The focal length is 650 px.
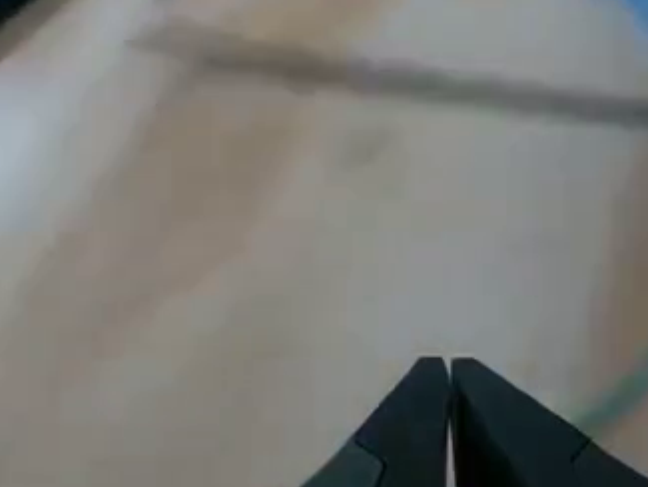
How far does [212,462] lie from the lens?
16.3cm

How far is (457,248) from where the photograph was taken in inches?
7.44

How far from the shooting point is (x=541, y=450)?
0.069 m

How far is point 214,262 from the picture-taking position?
0.192 metres

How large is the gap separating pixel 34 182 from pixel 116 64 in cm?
5.2

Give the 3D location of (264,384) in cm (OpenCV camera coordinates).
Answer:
(-1.6, 3.8, 17.3)

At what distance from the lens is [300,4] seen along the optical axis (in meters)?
0.244

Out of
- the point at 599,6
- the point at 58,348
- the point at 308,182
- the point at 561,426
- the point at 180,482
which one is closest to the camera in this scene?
the point at 561,426

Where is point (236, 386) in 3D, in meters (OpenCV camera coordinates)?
(-0.023, 0.038, 0.173)

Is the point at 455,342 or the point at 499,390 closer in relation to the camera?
the point at 499,390

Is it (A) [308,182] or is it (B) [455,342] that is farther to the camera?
(A) [308,182]

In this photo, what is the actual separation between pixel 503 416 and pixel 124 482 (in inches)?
4.59

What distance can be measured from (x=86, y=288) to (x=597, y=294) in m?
0.146

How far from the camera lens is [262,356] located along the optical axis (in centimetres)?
17.7

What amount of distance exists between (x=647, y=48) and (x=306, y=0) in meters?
0.124

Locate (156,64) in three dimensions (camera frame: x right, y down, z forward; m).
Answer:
(-0.057, -0.062, 0.234)

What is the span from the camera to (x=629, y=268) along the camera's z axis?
18.2cm

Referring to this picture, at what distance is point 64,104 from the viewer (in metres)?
0.227

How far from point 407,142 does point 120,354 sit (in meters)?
0.108

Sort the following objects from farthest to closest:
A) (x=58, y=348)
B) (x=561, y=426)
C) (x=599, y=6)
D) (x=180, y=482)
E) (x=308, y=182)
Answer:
1. (x=599, y=6)
2. (x=308, y=182)
3. (x=58, y=348)
4. (x=180, y=482)
5. (x=561, y=426)

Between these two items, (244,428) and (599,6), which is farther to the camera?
(599,6)

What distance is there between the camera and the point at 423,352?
17.4 centimetres

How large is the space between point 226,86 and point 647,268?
14.8 centimetres
